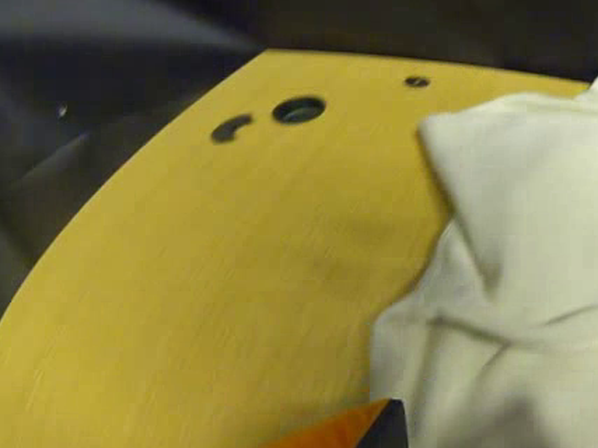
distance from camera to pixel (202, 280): 31 cm
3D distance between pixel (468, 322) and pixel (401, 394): 5 cm
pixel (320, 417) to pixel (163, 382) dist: 11 cm
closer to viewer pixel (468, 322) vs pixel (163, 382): Pixel (468, 322)
